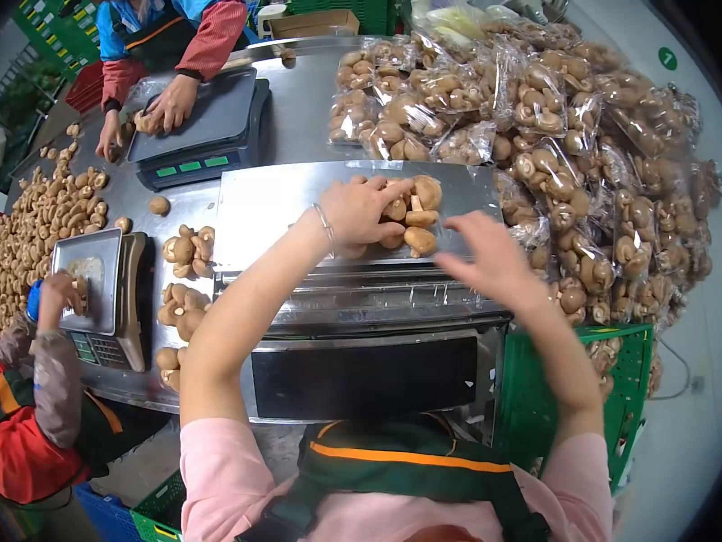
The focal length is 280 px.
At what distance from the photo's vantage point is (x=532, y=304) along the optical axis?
0.873ft

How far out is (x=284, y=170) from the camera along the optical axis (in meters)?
0.434

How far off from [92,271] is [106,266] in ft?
0.222

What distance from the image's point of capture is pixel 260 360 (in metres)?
0.427

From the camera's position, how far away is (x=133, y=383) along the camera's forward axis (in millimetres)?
503

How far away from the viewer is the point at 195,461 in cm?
15.9

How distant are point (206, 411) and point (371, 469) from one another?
17.0 cm

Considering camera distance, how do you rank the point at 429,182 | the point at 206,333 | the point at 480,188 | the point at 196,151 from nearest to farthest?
the point at 206,333, the point at 429,182, the point at 480,188, the point at 196,151

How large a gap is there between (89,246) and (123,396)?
41.6 centimetres

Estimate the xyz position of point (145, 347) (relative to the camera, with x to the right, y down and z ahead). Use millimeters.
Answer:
(-535, 191, 519)

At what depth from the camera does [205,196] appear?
0.604m

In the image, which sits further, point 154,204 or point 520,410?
point 154,204

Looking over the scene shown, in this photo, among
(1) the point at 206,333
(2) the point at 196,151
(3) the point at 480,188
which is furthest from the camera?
(2) the point at 196,151

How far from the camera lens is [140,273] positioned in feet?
1.731

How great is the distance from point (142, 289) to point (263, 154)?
0.468m

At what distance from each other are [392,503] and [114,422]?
0.797 meters

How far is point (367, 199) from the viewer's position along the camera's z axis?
1.070ft

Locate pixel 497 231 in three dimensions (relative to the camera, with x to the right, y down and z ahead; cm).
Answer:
(15.9, -4.6, 29.4)

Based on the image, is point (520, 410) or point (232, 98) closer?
point (520, 410)

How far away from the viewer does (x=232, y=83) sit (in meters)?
0.542

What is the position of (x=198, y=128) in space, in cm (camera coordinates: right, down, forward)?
(-37.1, -33.9, 50.4)

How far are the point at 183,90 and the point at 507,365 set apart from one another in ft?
3.193
